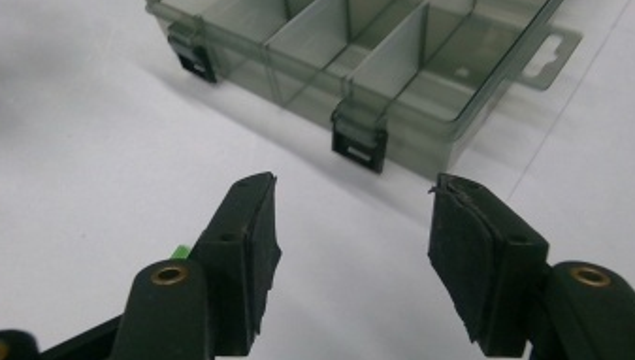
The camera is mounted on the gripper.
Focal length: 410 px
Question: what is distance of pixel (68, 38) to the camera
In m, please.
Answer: 0.298m

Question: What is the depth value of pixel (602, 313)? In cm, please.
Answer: 5.8cm

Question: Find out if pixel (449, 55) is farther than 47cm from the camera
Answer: no

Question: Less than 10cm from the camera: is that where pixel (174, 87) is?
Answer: no

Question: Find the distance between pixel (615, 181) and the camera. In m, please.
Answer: 0.176m

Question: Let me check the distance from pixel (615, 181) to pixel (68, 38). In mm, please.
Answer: 347mm

